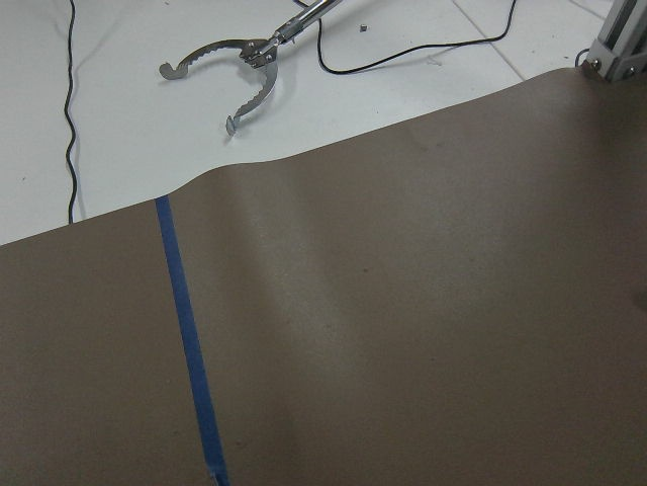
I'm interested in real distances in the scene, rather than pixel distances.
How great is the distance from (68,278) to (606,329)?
35.2cm

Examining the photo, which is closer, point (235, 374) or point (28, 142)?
point (235, 374)

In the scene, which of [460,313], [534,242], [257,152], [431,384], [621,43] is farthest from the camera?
[257,152]

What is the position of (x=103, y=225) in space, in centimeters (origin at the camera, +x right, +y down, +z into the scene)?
(-16.4, -1.5, 35.0)

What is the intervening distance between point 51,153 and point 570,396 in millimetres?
565

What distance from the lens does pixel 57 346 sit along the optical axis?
30.2cm

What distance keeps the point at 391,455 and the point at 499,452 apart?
5.8cm

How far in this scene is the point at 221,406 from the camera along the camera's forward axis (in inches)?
10.83

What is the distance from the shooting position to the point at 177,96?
577 millimetres

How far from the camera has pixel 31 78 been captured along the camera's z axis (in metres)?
0.61

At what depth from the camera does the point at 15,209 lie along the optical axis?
0.50 m

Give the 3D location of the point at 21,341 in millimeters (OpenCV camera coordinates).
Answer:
(-197, 63, 306)

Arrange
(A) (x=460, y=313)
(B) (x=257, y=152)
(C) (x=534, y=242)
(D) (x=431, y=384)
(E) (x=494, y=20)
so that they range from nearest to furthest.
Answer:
(D) (x=431, y=384)
(A) (x=460, y=313)
(C) (x=534, y=242)
(B) (x=257, y=152)
(E) (x=494, y=20)

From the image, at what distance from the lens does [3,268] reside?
13.25 inches

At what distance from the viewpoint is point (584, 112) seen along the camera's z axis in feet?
1.23

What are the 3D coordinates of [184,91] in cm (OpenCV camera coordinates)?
(-17.2, -19.0, 58.1)

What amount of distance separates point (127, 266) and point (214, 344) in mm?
90

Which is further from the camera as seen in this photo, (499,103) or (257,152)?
(257,152)

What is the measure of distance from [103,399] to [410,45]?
0.53 metres

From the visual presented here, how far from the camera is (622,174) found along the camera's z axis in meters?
0.34

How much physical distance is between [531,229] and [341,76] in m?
0.34

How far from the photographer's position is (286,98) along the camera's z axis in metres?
0.56

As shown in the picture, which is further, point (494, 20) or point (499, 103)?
point (494, 20)
